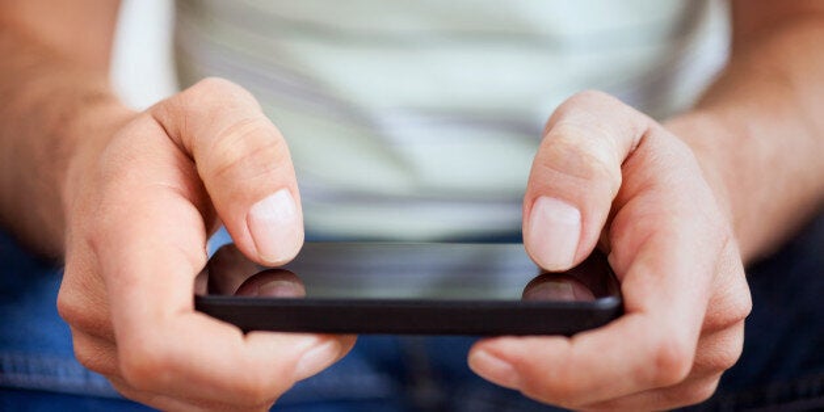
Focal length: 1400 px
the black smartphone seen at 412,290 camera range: 42 cm
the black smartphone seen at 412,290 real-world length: 12 cm
